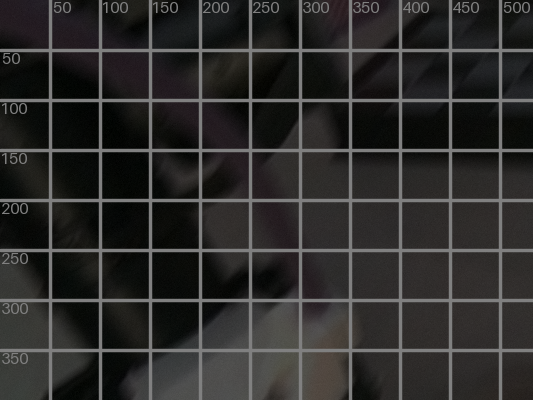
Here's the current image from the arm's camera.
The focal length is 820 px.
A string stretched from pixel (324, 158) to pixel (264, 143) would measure 37cm.
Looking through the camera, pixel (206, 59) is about 24cm away.
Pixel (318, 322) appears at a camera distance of 23cm.
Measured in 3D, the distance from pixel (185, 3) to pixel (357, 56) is 56cm.
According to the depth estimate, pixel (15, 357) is 53cm from the camera.
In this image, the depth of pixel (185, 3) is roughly 24cm.
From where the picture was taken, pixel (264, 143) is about 26cm away.
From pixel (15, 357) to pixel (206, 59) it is 35cm.
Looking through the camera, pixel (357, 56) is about 79cm away.
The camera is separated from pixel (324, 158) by 63cm.
